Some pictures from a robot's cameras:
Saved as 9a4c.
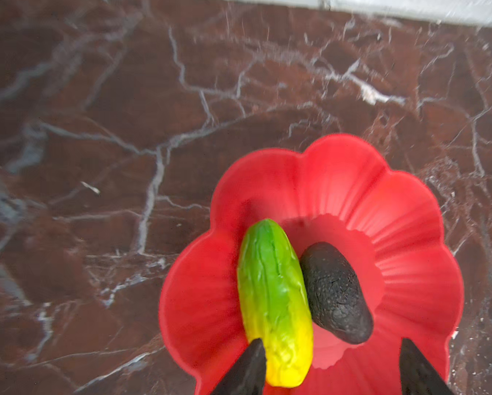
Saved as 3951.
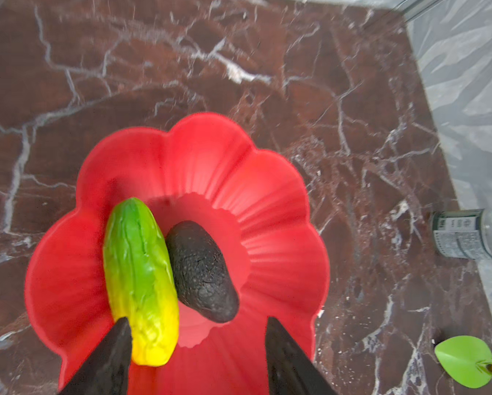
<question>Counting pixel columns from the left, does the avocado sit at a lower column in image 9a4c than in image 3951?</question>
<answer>no</answer>
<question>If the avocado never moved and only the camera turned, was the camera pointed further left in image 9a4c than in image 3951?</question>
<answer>yes</answer>
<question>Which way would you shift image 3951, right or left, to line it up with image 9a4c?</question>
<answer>right</answer>
